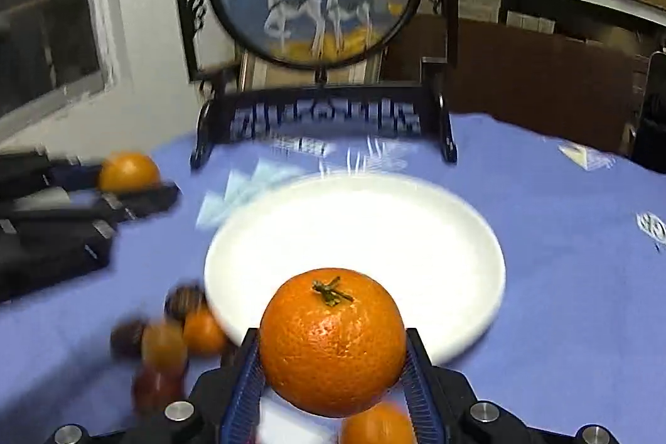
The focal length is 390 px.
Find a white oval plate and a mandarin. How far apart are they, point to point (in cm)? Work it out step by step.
White oval plate: pixel (399, 230), depth ≈ 38.3 cm
Mandarin: pixel (333, 330), depth ≈ 9.5 cm
Difference across the image ≈ 7.3 cm
Depth difference = 38.3 - 9.5 = 28.8 cm
Distance = sqrt(difference across the image^2 + depth difference^2) = sqrt(7.3^2 + 28.8^2) = 29.7 cm
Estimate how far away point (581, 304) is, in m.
0.294
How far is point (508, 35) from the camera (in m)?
0.957
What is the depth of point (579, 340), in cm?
26.5
